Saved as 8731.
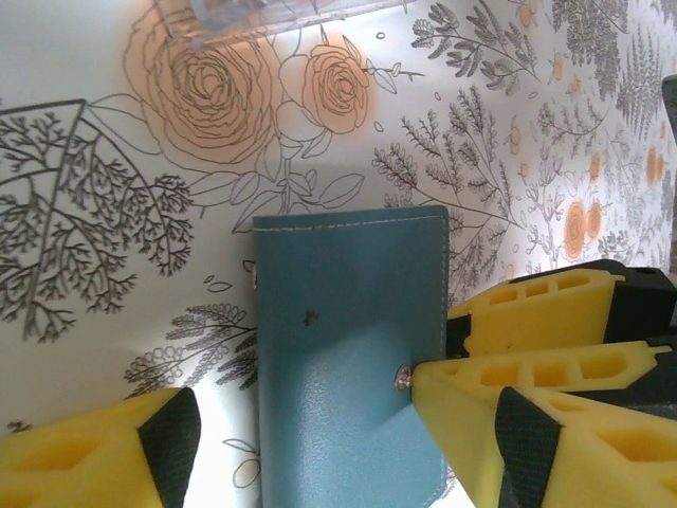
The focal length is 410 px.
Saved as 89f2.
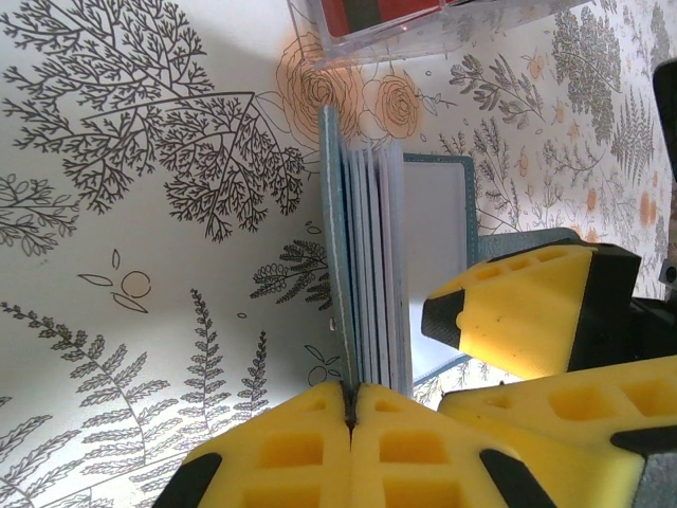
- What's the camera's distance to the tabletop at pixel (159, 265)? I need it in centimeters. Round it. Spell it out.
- eleven centimetres
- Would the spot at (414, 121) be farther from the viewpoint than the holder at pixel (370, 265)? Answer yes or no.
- yes
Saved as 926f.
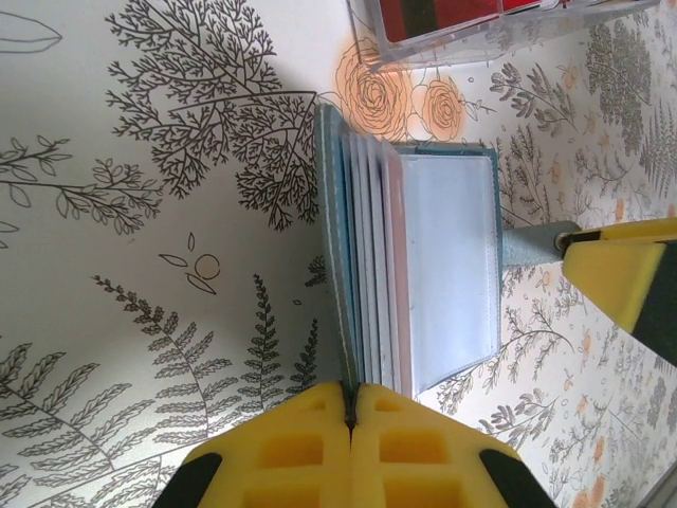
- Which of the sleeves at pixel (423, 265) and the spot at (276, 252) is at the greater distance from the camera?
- the sleeves at pixel (423, 265)
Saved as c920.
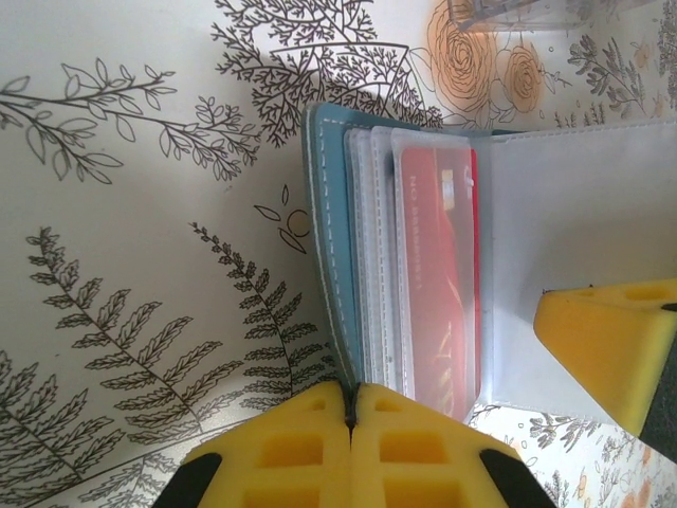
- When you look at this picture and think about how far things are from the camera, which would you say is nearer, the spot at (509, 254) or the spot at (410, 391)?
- the spot at (410, 391)
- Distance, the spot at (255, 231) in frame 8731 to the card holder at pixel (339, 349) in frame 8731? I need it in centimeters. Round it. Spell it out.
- four centimetres
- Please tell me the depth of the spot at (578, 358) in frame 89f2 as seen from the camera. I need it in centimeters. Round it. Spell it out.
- fifteen centimetres
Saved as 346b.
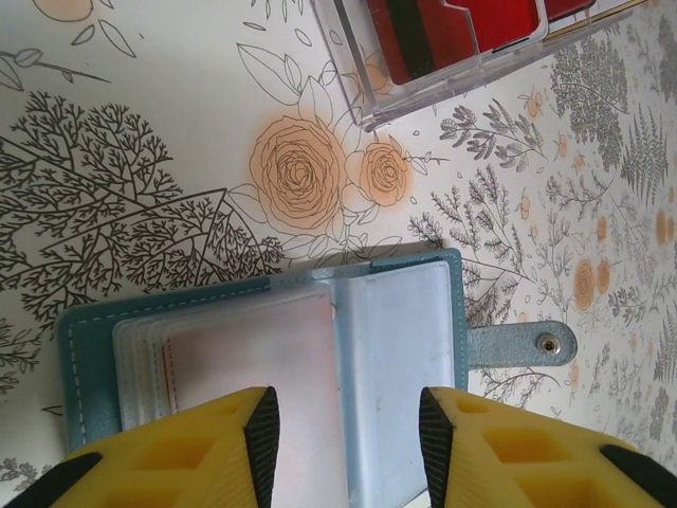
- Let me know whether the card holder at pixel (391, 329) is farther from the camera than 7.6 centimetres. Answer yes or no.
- yes
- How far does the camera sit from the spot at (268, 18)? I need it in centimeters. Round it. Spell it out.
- thirteen centimetres
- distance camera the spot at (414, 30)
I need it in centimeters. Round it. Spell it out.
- fourteen centimetres
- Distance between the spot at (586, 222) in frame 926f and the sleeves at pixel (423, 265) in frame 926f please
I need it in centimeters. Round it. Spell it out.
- twenty centimetres
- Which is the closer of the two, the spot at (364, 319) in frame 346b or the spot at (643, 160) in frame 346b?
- the spot at (364, 319) in frame 346b
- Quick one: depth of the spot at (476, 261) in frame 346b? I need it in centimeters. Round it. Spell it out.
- twenty-two centimetres
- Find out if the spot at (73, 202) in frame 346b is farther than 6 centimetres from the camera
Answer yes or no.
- yes
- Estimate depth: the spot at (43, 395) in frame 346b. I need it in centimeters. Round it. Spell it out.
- ten centimetres
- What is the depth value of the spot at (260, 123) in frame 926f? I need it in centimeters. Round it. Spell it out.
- thirteen centimetres
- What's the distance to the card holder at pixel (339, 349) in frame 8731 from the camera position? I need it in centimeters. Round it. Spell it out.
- eleven centimetres
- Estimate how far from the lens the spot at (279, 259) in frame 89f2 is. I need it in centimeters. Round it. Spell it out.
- fourteen centimetres
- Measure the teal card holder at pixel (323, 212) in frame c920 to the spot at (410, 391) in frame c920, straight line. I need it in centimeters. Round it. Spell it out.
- five centimetres
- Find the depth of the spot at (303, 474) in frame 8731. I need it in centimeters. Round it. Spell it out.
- eleven centimetres
